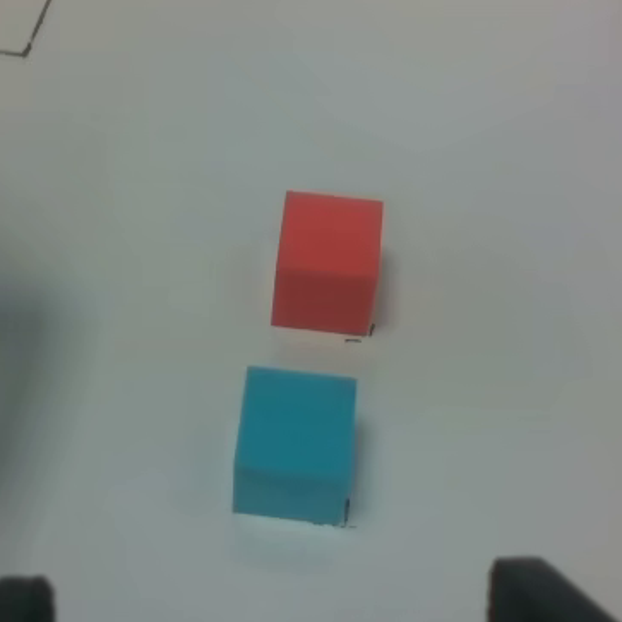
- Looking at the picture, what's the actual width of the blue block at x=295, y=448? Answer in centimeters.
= 4.0
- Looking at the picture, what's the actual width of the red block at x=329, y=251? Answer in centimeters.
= 4.0
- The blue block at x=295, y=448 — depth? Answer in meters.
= 0.367
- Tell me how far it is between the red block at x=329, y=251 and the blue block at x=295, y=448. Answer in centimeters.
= 8.9
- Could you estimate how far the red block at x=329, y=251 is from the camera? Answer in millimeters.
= 413
